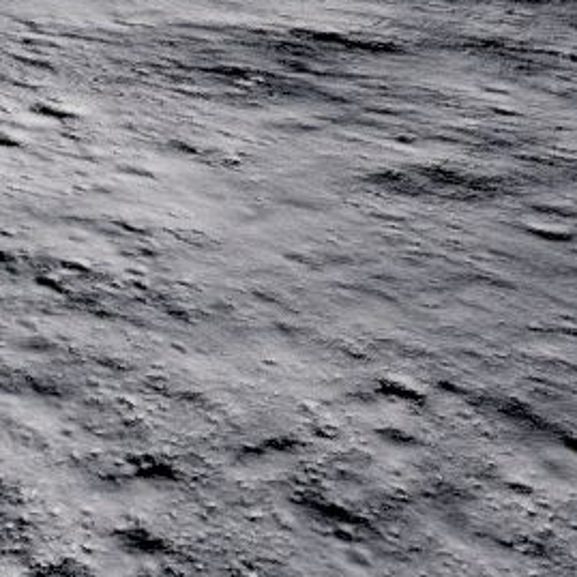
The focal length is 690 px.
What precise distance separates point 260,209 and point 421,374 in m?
6.70

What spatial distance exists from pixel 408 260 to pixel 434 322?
96.0 inches

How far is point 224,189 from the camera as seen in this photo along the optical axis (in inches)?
698

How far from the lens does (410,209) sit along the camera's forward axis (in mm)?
18016

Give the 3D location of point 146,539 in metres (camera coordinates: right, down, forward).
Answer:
(-1.69, 2.94, 8.53)

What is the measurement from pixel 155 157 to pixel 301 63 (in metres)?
13.9

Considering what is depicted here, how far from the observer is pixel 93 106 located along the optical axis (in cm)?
2209

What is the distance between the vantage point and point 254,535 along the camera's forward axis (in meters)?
8.80

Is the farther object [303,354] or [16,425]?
[303,354]

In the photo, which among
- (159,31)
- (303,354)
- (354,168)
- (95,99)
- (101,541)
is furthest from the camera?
(159,31)

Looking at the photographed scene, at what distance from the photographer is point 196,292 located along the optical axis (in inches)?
521

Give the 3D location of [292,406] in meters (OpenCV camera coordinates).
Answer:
(0.07, 1.78, 10.89)

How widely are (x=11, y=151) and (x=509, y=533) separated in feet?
48.7

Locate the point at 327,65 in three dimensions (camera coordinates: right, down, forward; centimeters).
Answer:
(176, -1027, 3044)

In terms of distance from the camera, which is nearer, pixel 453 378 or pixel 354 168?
pixel 453 378

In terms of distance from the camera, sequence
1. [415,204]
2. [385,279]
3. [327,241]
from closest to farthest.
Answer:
1. [385,279]
2. [327,241]
3. [415,204]

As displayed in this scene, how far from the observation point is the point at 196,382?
36.1 ft

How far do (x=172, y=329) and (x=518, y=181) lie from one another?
42.2 feet

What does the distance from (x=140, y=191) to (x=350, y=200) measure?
215 inches

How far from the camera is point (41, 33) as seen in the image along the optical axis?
2997cm

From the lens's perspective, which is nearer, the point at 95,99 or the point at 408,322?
the point at 408,322

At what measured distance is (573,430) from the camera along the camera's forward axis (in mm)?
11340

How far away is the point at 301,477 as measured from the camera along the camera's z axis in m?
9.69
